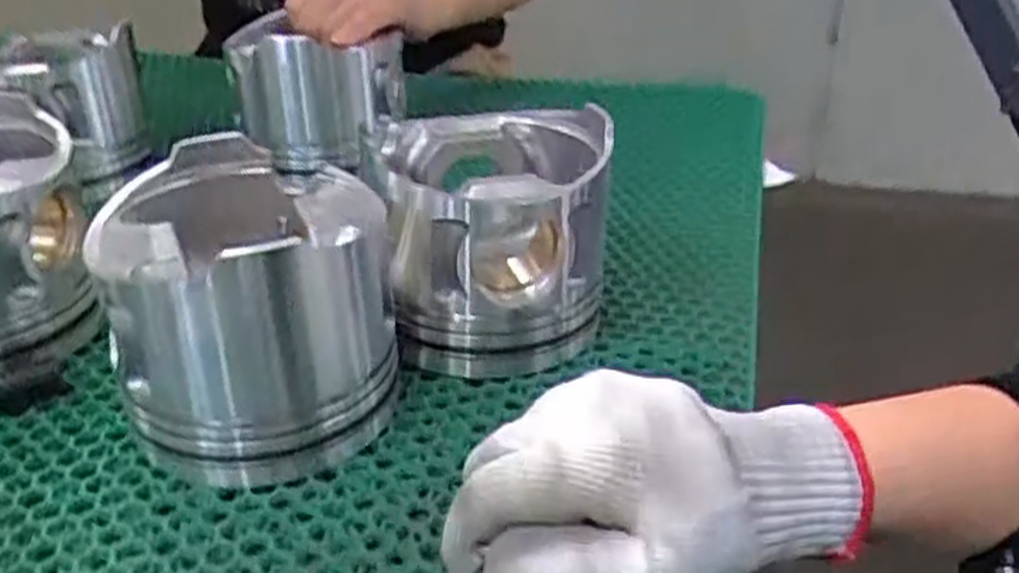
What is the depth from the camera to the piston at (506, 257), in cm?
44.6
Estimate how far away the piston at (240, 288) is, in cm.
38.1
